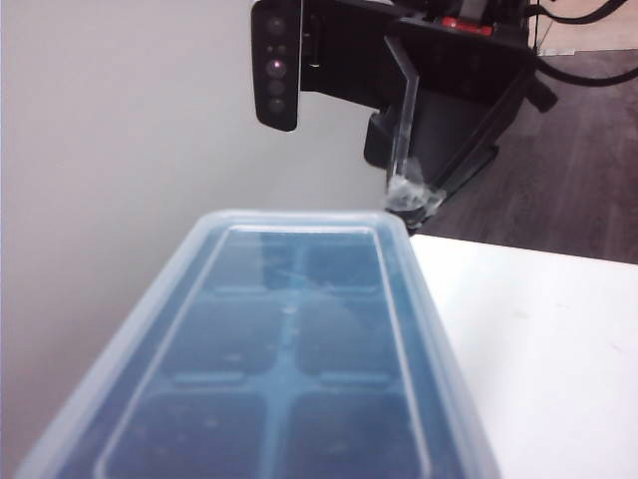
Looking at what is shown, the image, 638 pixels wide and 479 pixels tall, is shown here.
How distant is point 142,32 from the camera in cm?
72.9

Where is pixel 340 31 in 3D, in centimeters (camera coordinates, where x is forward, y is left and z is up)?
(20.6, -0.6, 9.5)

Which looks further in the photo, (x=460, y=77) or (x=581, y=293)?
(x=581, y=293)

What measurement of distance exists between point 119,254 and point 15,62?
0.307 metres

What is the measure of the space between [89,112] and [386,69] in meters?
0.630

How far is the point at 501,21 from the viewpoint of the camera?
6.97 inches

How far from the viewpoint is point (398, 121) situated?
0.173 metres

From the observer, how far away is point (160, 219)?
80.8cm

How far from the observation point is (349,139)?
133.6 centimetres

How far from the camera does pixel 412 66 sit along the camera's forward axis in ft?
0.586

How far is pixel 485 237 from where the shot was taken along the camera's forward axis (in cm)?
162.7

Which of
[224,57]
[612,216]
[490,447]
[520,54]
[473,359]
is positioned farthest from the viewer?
[612,216]

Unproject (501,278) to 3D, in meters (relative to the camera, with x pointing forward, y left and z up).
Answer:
(0.517, -0.199, -0.044)

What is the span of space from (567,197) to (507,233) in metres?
0.313

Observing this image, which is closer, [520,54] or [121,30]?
[520,54]

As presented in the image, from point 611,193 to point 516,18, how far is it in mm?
1794

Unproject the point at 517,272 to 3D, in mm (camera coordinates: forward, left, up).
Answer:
(520, -218, -37)

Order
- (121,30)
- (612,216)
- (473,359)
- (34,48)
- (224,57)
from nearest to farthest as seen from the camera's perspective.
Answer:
(473,359), (34,48), (121,30), (224,57), (612,216)

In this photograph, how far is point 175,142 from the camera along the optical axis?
813 mm

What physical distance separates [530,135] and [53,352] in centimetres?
214.1

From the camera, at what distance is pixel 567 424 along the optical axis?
14.47 inches

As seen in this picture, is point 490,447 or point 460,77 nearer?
point 460,77

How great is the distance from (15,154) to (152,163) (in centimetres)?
21.1
